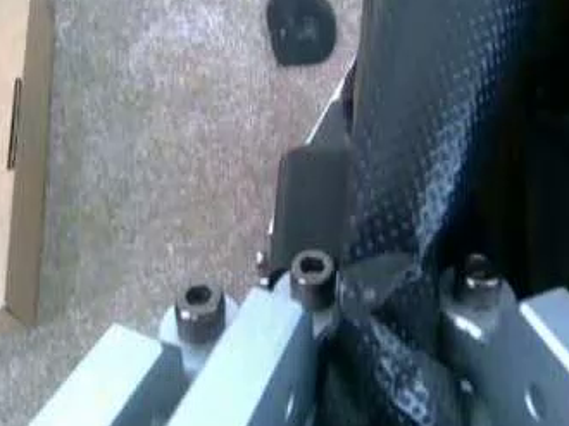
depth of point column 371, row 373
Around 84 mm.
is point column 28, row 16 more distant from the lens than point column 297, row 123
No.
From this vantage point, how far off is point column 116, row 154?
It's roughly 430 mm from the lens.
Depth of point column 131, row 12 from the viewer?
Around 462 mm.
